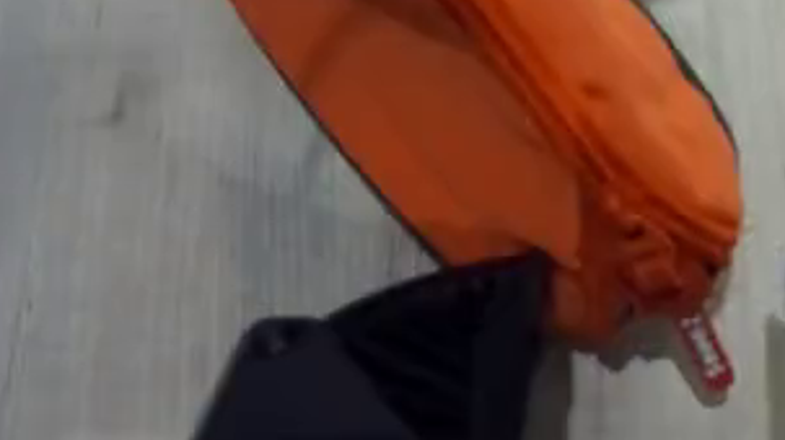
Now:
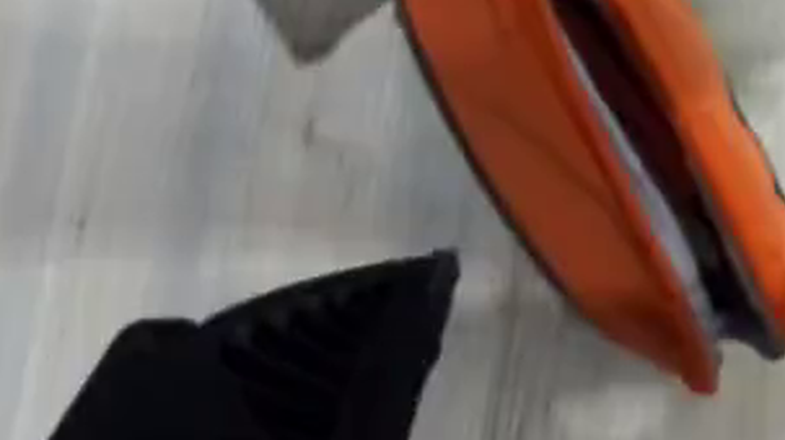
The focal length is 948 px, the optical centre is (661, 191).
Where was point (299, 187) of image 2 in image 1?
[112, 173]
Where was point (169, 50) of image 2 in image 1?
out of view
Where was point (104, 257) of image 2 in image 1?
out of view
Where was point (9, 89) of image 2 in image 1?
out of view
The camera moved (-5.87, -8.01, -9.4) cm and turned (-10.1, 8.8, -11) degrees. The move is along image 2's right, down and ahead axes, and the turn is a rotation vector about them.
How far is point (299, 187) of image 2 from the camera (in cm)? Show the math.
Match in image 1: (112, 173)
Lens distortion: small
Corrected for the turn = (112, 173) rotated by (10.1, -8.8, 11) degrees = (-91, -144)
Disparity in x = -91 - 299 = -390 px
Pixels from centre = -91 - 661 = -752 px
Depth = (focal length * move right - pixels from centre * move ahead) / disparity = (948 * (-5.87) - (-752) * (-9.4)) / (-390) = (-5564.76 - 7068.8) / (-390) = -12633.56 / (-390) = 32.4 cm
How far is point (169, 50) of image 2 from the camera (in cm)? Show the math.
Match in image 1: out of view, so can't triangulate
Depth by eye ~ 31.5 cm
